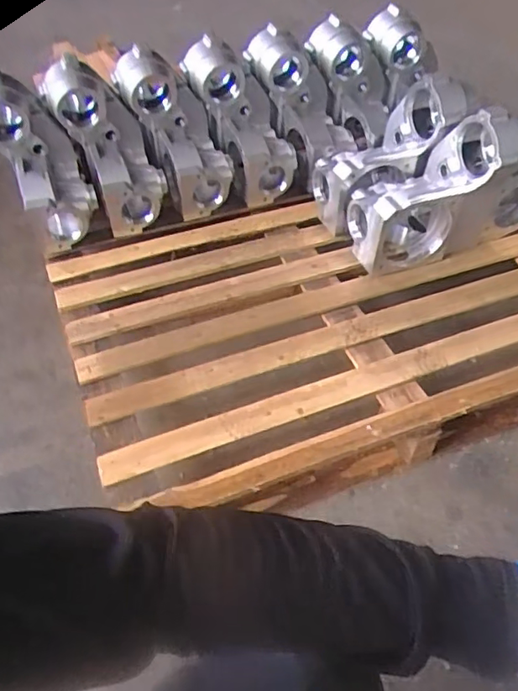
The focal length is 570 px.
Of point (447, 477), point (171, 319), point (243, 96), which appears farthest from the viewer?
point (243, 96)

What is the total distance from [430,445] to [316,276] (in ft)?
1.461

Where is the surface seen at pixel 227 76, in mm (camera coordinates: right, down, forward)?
(-75, -632, 1326)

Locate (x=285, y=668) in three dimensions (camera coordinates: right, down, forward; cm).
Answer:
(2.2, 26.9, 47.7)

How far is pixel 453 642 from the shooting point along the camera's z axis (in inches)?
13.20

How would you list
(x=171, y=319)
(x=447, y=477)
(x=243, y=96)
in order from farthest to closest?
1. (x=243, y=96)
2. (x=171, y=319)
3. (x=447, y=477)

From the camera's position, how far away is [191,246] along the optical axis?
1.329 metres

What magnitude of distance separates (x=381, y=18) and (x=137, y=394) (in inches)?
42.95

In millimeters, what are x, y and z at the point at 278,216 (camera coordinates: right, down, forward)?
(48, -325, 1424)

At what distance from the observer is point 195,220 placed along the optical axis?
4.498ft

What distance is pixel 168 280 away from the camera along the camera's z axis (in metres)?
1.275

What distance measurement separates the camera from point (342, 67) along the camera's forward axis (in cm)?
144.3

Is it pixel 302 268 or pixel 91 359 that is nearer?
pixel 91 359

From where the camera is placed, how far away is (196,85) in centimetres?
132.8

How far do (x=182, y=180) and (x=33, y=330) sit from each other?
0.489 metres

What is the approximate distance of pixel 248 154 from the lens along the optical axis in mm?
1346

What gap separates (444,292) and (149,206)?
2.226 ft

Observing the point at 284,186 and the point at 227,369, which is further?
the point at 284,186

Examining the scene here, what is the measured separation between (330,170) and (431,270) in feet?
1.044

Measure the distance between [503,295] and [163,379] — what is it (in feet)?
2.448

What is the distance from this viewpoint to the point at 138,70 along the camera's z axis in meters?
1.261

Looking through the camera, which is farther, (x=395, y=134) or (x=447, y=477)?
(x=395, y=134)

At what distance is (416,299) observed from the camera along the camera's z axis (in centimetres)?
121.8
